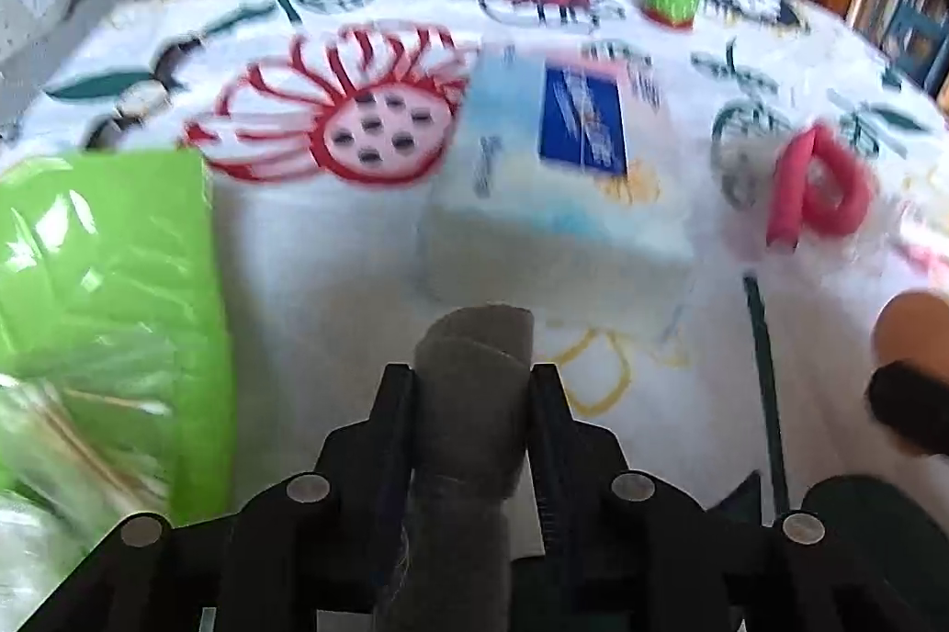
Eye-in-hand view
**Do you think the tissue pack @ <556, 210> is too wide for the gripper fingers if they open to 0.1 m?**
no

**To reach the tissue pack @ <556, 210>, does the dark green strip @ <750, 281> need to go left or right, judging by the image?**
left

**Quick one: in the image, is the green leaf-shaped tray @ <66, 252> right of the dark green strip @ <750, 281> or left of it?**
left

